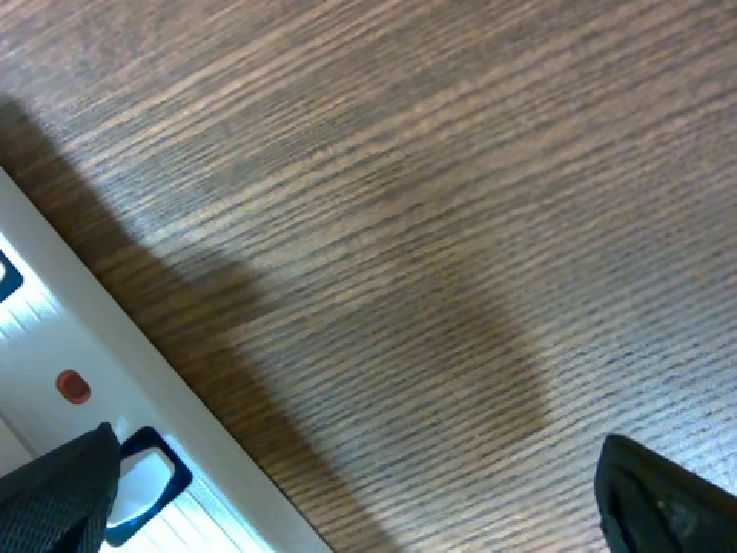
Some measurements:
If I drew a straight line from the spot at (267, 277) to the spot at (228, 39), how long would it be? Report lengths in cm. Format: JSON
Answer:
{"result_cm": 5.5}
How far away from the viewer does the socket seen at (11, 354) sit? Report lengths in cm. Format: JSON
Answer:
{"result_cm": 10.1}
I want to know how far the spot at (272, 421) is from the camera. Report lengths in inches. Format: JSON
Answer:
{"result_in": 4.7}
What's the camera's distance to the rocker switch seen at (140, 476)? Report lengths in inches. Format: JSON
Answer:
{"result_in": 4.0}
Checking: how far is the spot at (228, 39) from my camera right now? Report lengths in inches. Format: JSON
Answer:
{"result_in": 4.4}
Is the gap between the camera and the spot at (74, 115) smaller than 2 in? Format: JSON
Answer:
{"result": false}
